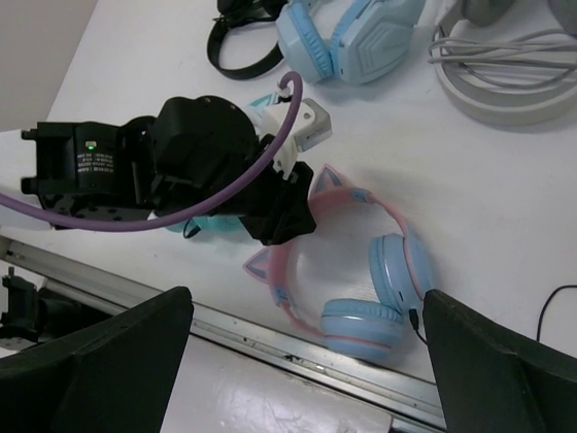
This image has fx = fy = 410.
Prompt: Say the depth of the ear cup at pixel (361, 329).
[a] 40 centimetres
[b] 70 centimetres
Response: a

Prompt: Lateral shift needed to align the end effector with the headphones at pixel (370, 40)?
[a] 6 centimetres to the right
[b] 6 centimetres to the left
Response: a

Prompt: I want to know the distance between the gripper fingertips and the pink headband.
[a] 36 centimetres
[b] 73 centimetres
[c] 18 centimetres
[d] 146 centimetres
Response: a

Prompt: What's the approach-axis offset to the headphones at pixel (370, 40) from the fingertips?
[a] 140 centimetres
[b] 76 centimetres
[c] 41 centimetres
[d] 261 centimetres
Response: c

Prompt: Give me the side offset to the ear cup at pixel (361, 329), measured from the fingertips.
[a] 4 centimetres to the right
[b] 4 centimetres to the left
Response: a

